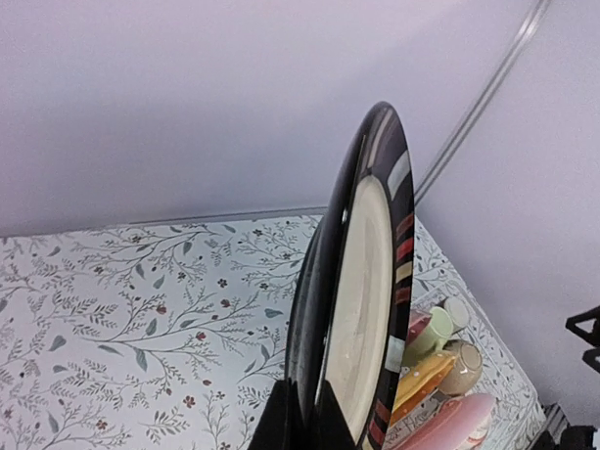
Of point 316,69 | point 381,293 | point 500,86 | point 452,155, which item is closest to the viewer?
point 381,293

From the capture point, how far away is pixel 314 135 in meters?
0.615

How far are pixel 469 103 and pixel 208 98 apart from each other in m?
0.645

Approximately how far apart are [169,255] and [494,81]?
84.4 cm

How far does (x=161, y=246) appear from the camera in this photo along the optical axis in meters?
0.553

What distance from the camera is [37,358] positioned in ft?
1.117

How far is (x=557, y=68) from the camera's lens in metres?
0.563

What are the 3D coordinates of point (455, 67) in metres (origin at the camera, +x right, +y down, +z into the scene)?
(0.342, -0.345, 0.624)

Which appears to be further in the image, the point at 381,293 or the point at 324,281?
the point at 381,293

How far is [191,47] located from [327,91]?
251mm

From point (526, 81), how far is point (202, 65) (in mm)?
739

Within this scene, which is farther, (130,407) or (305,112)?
(305,112)

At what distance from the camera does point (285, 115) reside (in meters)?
0.551

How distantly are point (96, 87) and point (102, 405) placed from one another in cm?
42.2

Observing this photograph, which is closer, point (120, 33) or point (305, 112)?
point (120, 33)

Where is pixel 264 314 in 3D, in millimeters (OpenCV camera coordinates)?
(-59, 149, 539)

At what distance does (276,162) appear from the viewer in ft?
2.066

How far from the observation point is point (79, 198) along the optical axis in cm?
47.6

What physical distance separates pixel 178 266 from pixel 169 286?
0.042 m

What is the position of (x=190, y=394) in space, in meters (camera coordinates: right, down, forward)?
(-0.151, 0.234, 0.403)

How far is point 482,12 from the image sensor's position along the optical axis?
522mm

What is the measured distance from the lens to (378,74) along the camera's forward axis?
56.1 cm

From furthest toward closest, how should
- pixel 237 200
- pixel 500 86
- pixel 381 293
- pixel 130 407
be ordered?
1. pixel 500 86
2. pixel 237 200
3. pixel 130 407
4. pixel 381 293
